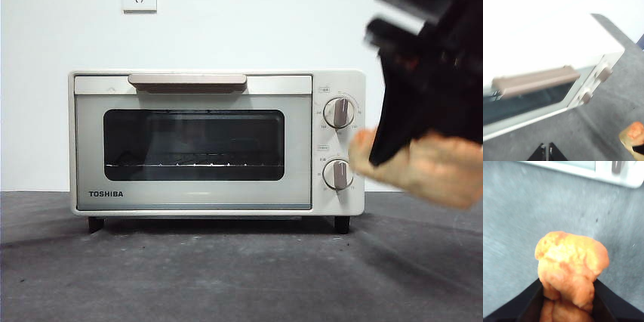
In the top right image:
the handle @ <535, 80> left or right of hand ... Left.
